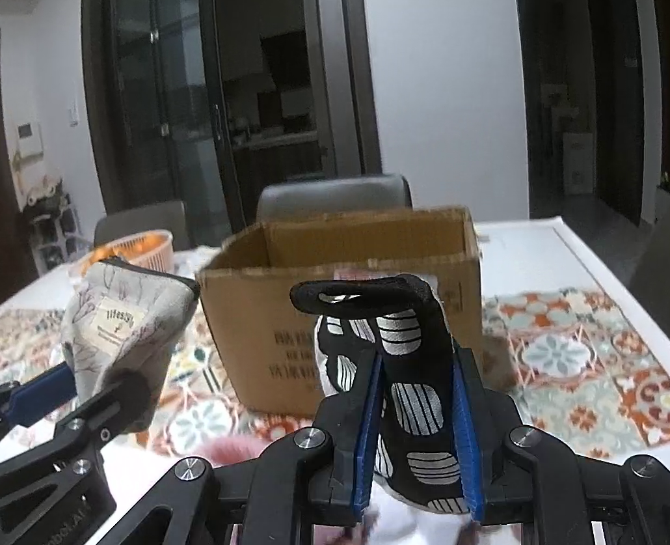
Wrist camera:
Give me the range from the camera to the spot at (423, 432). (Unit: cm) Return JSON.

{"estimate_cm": 10.7}

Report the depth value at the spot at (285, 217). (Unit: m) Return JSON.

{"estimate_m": 0.888}

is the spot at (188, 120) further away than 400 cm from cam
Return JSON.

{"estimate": false}

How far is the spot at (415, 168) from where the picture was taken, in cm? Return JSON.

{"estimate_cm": 151.0}

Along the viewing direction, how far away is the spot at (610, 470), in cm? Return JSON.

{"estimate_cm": 5.8}

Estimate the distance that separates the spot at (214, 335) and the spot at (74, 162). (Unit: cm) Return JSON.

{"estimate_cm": 222.2}

